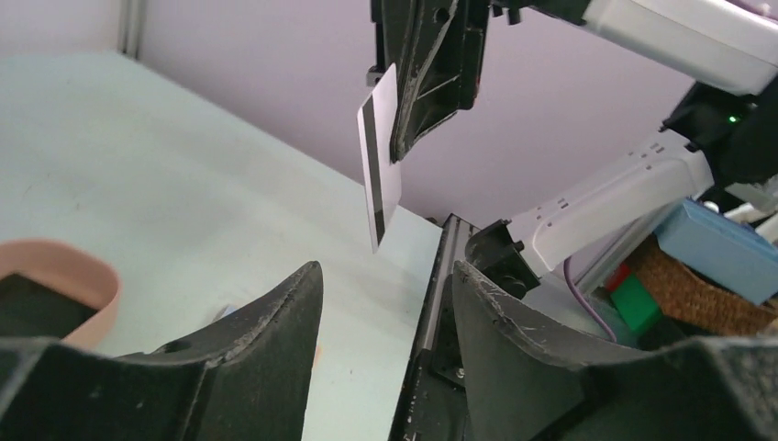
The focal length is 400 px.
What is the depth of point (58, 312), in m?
0.312
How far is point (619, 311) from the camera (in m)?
0.757
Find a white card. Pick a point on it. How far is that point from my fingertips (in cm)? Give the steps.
Where the fingertips would meet: at (386, 269), depth ≈ 14.9 cm
White card: at (376, 114), depth ≈ 18.1 cm
Forward = object depth - fingertip depth = 18.1 - 14.9 = 3.2 cm
Right of the fingertips ≈ -0.5 cm
Down from the fingertips ≈ -6.7 cm
Total distance = √(forward² + right² + down²) = √(3.2² + (-0.5)² + (-6.7)²) = 7.4 cm
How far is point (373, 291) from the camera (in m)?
0.517
